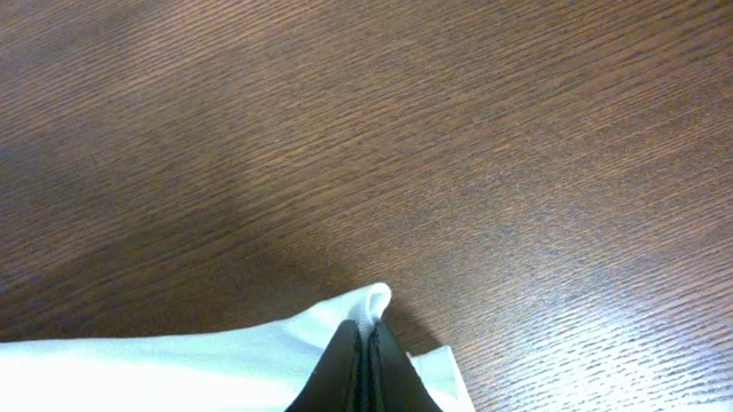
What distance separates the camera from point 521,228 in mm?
183

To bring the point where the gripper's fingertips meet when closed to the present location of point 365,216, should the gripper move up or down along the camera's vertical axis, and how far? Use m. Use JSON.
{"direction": "up", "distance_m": 0.029}

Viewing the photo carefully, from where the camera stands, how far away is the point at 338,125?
0.621ft

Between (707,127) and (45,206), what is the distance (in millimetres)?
340

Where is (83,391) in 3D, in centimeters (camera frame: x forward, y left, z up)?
(18.0, 13.7, -9.2)

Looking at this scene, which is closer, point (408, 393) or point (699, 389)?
point (408, 393)

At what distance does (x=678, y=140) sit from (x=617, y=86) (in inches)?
1.56

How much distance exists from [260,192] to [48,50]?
0.456ft

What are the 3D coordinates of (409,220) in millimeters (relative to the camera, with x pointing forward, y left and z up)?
(185, -23, -8)

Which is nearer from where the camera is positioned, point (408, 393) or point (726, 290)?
point (408, 393)

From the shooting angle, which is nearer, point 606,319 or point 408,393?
point 408,393

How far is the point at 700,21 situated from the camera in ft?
0.610

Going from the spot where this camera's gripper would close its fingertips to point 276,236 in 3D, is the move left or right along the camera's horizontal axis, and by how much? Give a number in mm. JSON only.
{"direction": "left", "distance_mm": 43}

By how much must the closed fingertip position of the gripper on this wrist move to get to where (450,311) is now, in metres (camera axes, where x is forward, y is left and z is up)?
(0.088, -0.043, -0.018)

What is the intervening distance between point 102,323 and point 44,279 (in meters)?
0.039

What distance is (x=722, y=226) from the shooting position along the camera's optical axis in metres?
0.180

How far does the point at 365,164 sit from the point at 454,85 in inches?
2.37

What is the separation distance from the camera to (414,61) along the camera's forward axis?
0.190 metres

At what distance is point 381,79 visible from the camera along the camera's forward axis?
0.622 ft

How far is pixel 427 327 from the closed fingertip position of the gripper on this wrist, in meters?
0.097

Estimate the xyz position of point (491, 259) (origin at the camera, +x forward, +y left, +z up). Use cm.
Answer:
(18.3, -6.4, -2.7)

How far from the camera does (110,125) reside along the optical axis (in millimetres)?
193

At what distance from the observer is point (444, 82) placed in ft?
0.618

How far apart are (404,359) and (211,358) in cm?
14.2

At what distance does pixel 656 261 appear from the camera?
0.180 meters
